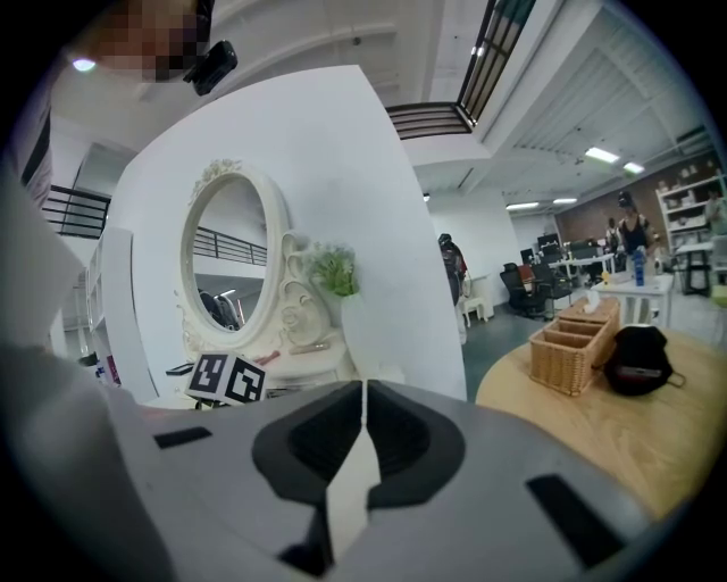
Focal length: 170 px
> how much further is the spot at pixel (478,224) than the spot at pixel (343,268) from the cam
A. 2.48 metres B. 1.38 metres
A
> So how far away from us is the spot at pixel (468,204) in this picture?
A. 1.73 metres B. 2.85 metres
B
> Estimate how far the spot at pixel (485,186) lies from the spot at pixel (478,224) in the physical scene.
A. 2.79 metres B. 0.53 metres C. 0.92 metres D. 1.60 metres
C
